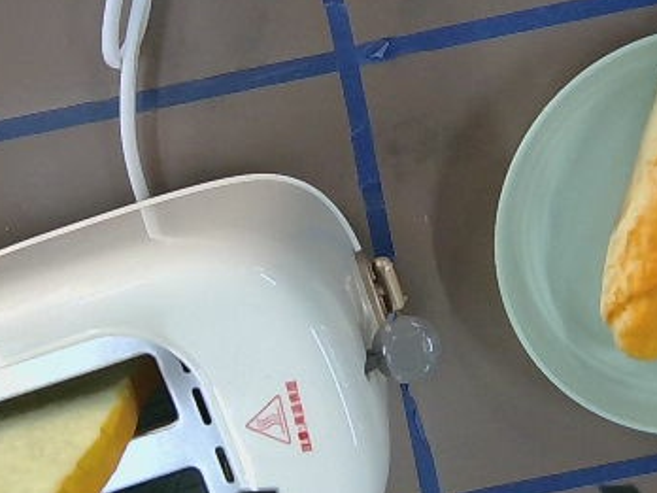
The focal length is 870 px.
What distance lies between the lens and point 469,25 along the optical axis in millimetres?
414

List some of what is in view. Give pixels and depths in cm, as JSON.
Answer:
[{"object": "lever knob", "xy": [410, 346], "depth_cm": 30.8}]

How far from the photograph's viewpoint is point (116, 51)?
1.323 feet

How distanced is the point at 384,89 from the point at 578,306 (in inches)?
5.78

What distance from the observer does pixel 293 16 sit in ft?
1.367

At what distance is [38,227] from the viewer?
44.3cm

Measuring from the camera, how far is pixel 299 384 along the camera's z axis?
28.5 centimetres

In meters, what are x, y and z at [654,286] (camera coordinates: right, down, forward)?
(0.149, 0.018, 0.394)

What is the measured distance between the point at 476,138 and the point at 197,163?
0.455 feet

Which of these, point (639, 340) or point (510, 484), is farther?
point (510, 484)

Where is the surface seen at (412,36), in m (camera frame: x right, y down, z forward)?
(0.041, -0.101, 0.417)

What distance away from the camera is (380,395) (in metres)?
0.313

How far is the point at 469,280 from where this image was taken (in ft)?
1.449

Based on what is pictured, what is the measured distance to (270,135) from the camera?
0.429 m

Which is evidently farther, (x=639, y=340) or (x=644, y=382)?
(x=644, y=382)

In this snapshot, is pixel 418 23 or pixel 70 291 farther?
pixel 418 23

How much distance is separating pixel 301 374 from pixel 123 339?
5.8 cm

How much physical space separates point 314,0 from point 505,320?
0.186 m
